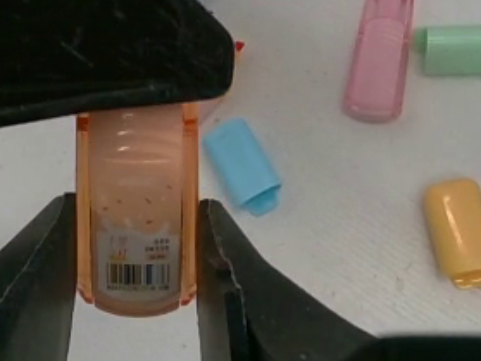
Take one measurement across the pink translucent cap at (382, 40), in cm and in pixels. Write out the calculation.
True size ≈ 2.4 cm
Edges: (357, 37), (408, 43)
Apparent size = √((408 - 357)² + (43 - 37)²) = 51 px
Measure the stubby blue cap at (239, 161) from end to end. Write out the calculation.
True size ≈ 4.6 cm
Edges: (219, 126), (268, 211)
Apparent size = √((268 - 219)² + (211 - 126)²) = 98 px
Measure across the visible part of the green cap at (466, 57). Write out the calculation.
True size ≈ 2.2 cm
Edges: (466, 26), (466, 75)
Apparent size = 75 - 26 = 49 px
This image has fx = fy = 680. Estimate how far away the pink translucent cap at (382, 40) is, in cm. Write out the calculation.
Distance = focal length × true size / apparent size = 680 × 2.4 / 51 = 32.0 cm
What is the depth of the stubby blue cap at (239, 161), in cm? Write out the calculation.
Distance = focal length × true size / apparent size = 680 × 4.6 / 98 = 31.9 cm
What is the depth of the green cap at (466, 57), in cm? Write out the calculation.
Distance = focal length × true size / apparent size = 680 × 2.2 / 49 = 30.5 cm
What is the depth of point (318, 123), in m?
0.329
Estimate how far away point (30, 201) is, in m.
0.355
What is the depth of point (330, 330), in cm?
7.9
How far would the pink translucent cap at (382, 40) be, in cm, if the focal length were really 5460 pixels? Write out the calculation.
Distance = focal length × true size / apparent size = 5460 × 2.4 / 51 = 256.9 cm
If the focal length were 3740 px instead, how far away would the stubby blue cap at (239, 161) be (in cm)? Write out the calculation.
Distance = focal length × true size / apparent size = 3740 × 4.6 / 98 = 175.6 cm
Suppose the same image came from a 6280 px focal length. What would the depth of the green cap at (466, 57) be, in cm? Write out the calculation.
Distance = focal length × true size / apparent size = 6280 × 2.2 / 49 = 282.0 cm
